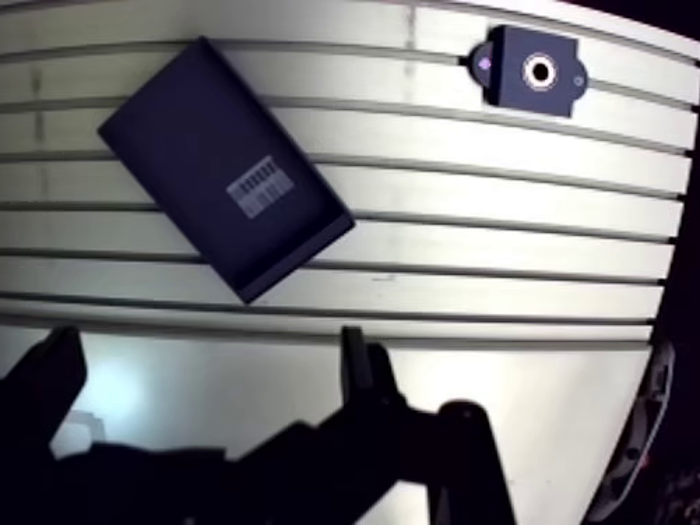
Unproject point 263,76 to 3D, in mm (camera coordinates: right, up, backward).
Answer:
(-73, 163, -443)

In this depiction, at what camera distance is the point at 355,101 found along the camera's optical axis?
1.512 feet

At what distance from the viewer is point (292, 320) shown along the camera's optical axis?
0.53 meters

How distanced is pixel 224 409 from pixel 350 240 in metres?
0.23

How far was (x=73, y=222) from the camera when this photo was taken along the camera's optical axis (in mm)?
472

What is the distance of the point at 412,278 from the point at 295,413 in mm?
190

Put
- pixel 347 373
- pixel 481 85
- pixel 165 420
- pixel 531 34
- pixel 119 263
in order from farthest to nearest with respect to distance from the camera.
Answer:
pixel 165 420 → pixel 119 263 → pixel 481 85 → pixel 531 34 → pixel 347 373

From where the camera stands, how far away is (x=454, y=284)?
0.53 meters

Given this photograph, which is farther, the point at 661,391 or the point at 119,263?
the point at 661,391

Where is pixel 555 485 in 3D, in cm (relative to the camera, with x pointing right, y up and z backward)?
(27.5, -28.8, -62.3)

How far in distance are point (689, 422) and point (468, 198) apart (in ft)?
6.72

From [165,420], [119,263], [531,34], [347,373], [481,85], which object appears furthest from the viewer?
[165,420]

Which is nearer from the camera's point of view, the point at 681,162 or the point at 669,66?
the point at 669,66

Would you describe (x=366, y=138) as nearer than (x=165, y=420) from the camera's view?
Yes

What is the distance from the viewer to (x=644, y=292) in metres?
0.55

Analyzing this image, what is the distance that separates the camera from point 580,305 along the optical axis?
545mm

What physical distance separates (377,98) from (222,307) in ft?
0.82

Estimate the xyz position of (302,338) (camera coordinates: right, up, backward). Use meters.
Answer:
(-0.047, -0.076, -0.530)

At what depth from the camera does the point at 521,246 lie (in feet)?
1.70

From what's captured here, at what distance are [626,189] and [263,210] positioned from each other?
1.228 ft

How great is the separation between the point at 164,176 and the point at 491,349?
368 millimetres

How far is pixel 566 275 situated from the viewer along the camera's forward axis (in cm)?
53.7

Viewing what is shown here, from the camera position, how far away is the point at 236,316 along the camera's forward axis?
0.52 meters
